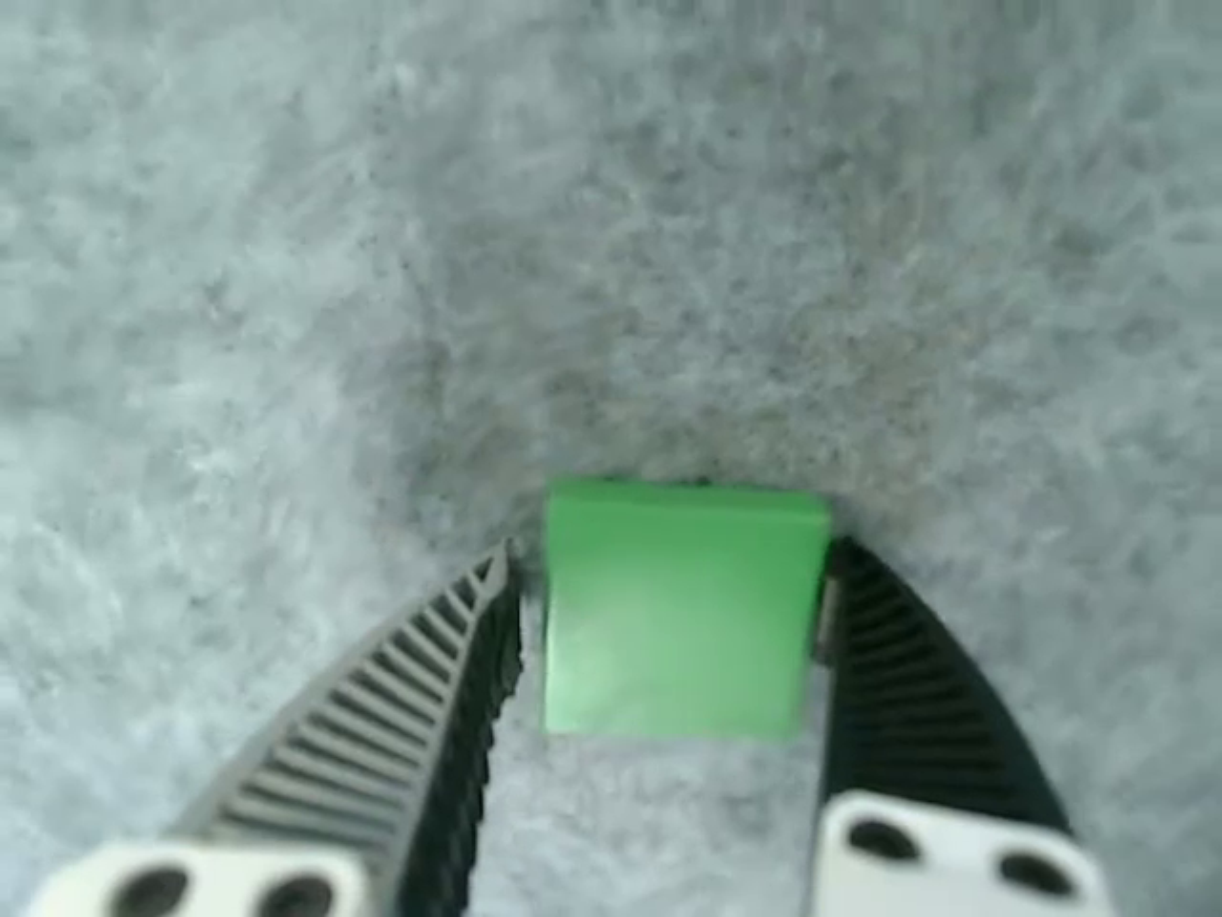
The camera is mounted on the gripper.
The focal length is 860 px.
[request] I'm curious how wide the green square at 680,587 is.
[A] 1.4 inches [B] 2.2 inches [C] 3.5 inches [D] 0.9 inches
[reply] A
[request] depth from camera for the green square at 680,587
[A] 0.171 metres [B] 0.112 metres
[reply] B
